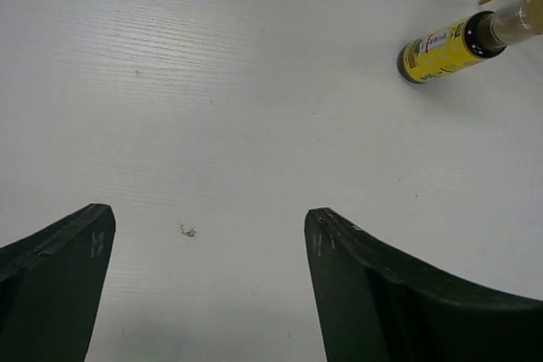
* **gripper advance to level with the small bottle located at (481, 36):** 186 mm
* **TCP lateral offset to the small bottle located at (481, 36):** right 197 mm
